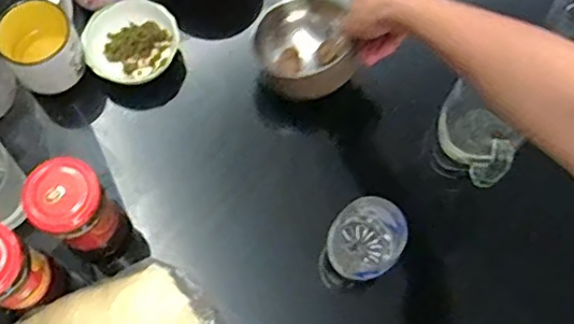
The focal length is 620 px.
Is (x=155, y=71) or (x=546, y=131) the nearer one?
(x=546, y=131)

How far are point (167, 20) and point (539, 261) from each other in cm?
51.9

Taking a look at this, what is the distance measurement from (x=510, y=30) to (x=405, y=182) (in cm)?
38.8

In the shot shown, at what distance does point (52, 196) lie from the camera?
0.523 metres

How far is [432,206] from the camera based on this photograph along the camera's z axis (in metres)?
0.817

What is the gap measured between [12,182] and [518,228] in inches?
22.77

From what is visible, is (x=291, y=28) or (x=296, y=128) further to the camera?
(x=296, y=128)

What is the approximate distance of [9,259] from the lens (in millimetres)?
516

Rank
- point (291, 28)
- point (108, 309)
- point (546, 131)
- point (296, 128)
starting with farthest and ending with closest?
1. point (296, 128)
2. point (291, 28)
3. point (108, 309)
4. point (546, 131)

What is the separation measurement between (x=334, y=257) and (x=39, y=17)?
40.7 centimetres

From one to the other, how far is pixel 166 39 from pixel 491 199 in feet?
1.426

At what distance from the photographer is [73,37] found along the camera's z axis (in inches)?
26.23

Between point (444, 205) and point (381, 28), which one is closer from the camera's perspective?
point (381, 28)

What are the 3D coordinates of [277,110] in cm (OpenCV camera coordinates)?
(-1.1, -6.1, 73.4)

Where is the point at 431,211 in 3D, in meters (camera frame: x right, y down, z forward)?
(0.189, 0.065, 0.820)

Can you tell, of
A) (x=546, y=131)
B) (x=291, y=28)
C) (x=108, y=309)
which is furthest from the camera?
(x=291, y=28)

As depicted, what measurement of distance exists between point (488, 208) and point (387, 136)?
0.155 metres

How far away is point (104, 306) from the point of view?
577 mm

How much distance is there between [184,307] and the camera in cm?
59.5

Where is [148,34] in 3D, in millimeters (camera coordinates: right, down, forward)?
(-162, -148, 718)

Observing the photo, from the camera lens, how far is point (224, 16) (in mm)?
852

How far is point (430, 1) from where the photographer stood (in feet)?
1.711

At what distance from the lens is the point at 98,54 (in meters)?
0.722
